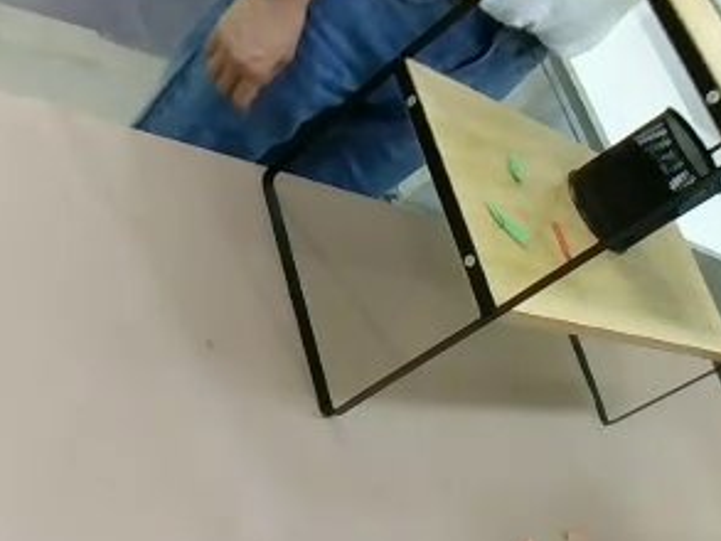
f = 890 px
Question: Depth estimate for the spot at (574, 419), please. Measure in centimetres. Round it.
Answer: 85 centimetres

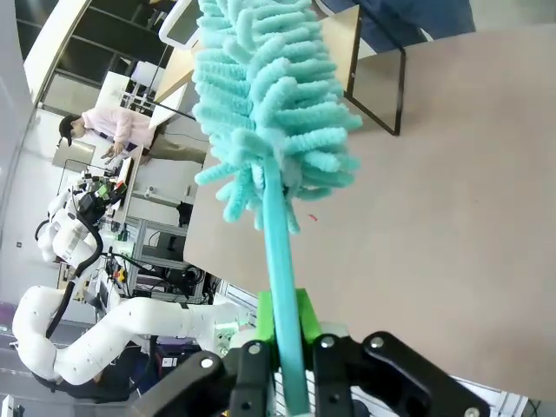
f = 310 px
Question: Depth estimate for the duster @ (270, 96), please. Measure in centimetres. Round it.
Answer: 15 centimetres

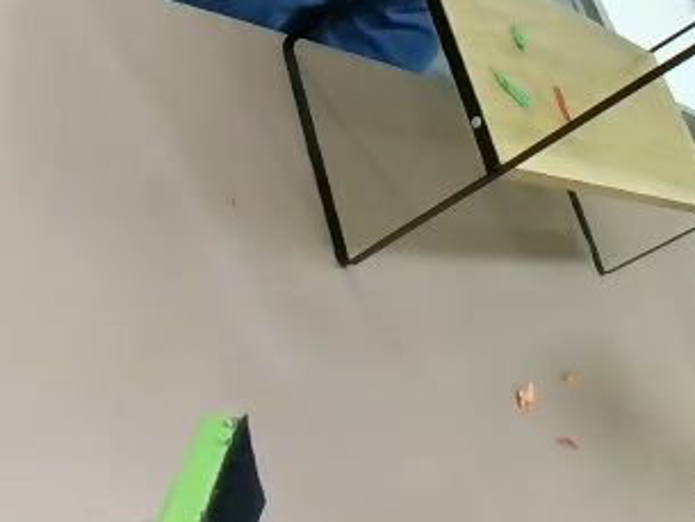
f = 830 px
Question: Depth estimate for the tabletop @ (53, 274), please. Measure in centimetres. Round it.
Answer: 46 centimetres

